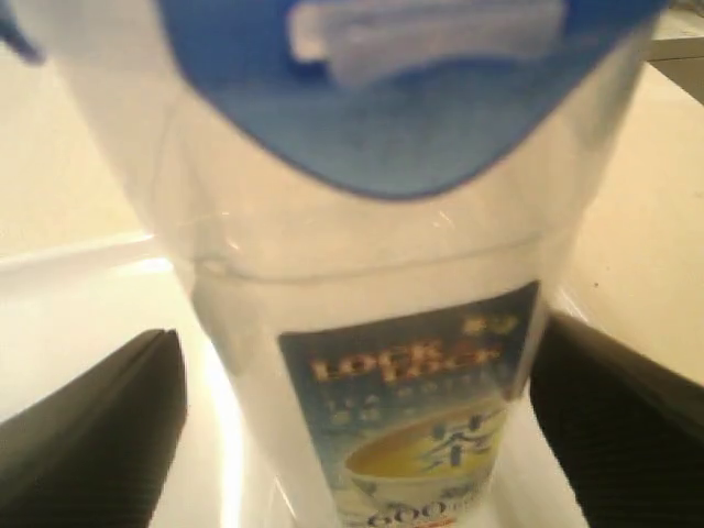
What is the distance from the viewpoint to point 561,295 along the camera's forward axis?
0.737ft

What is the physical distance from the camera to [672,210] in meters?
0.268

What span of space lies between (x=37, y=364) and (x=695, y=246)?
277 mm

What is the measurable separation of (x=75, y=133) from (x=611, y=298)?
0.910 ft

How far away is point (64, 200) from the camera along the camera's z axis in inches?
9.99

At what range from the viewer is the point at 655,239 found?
25.3 centimetres

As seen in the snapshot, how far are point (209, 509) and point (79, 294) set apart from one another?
0.103 metres

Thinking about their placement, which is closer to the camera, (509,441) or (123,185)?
(509,441)

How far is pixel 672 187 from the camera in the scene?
282 mm

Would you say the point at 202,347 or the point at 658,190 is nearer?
the point at 202,347

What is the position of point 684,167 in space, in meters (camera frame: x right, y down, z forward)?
(0.180, -0.039, 0.294)

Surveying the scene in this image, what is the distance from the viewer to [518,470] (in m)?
0.172

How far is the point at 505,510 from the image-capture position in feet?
0.536

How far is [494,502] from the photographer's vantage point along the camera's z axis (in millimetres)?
165

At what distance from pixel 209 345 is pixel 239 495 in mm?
56

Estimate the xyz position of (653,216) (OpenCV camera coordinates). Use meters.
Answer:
(0.147, -0.011, 0.265)

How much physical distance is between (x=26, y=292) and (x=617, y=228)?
0.258 meters

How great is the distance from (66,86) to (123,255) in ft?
0.485

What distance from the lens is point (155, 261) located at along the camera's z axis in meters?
0.230

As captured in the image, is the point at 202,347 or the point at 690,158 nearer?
the point at 202,347

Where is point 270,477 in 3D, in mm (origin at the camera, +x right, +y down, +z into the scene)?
(-25, 73, 167)
